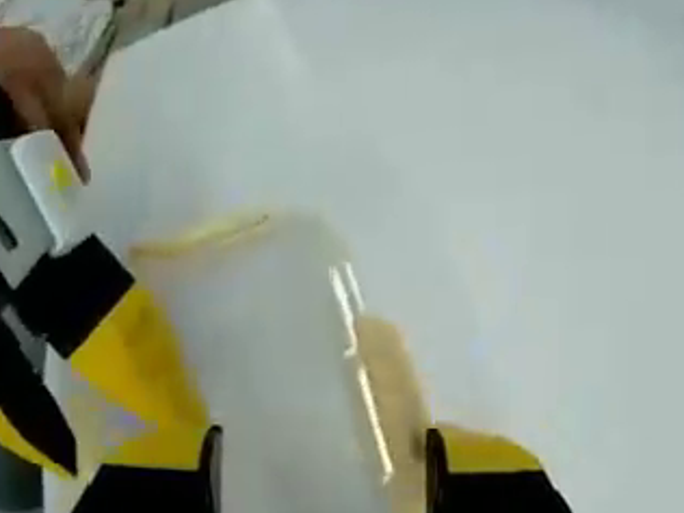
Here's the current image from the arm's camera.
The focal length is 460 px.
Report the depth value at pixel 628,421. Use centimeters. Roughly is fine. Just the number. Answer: 17
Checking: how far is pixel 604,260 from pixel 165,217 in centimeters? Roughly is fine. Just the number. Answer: 26
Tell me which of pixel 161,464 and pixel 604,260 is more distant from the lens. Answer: pixel 604,260
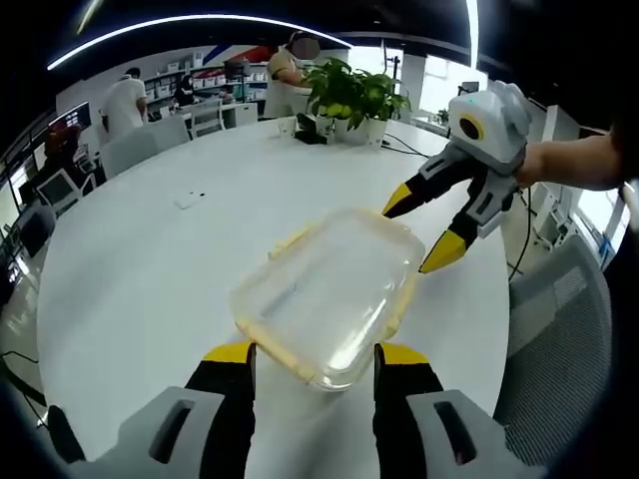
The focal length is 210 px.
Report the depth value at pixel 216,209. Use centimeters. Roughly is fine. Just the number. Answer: 35
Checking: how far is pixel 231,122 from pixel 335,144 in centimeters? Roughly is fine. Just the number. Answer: 281
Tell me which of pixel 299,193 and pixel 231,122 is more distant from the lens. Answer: pixel 231,122
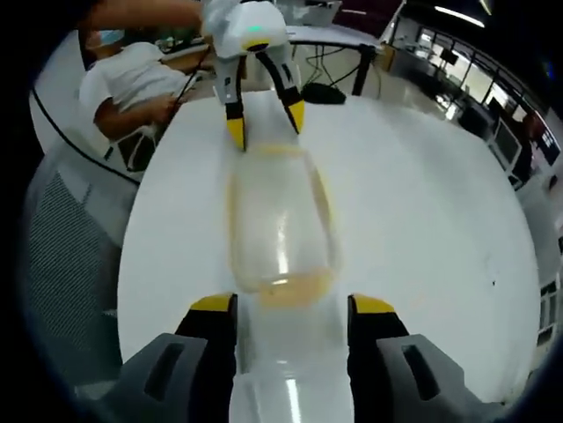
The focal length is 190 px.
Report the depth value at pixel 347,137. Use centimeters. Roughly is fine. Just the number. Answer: 28
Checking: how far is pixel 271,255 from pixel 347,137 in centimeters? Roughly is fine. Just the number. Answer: 23
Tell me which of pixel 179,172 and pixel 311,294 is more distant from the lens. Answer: pixel 179,172
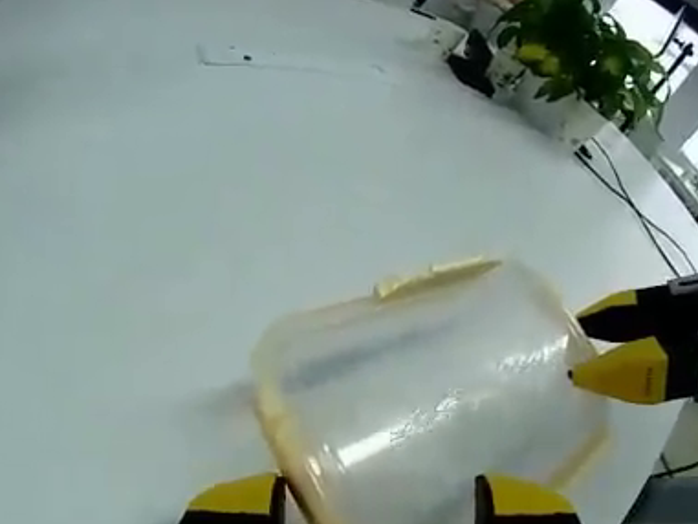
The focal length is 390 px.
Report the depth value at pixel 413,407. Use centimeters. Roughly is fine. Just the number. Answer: 14
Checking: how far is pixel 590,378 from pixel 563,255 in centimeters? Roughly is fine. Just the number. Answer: 29
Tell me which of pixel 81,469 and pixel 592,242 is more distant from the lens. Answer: pixel 592,242
